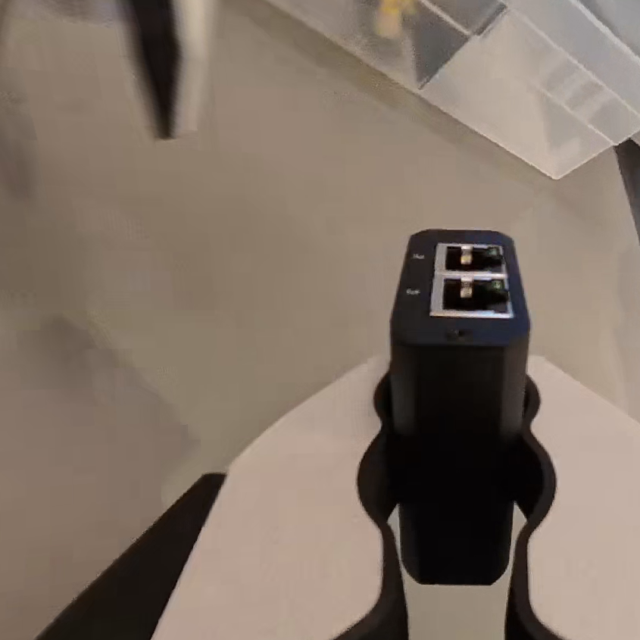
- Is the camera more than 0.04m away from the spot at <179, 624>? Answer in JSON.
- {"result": true}
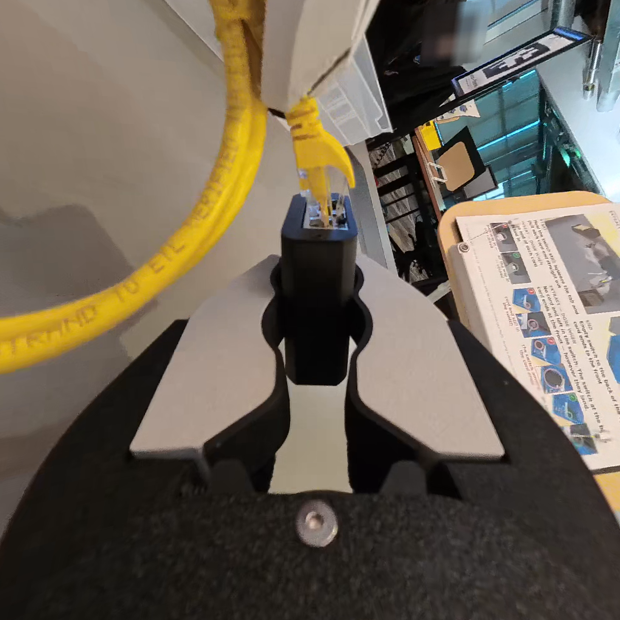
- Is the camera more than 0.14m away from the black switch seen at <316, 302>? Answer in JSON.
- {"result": false}
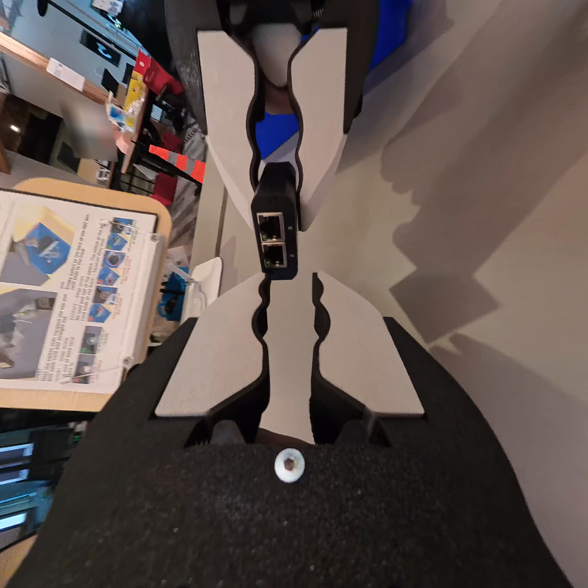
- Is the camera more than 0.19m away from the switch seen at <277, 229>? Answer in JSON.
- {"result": false}
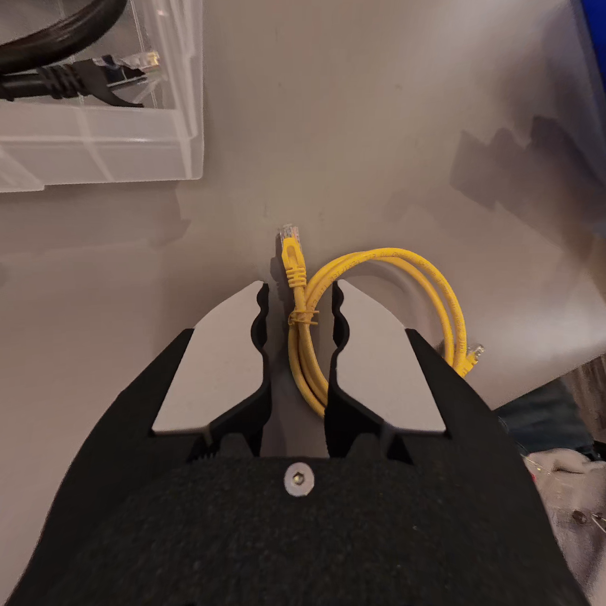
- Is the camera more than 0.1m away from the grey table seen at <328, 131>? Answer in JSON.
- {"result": true}
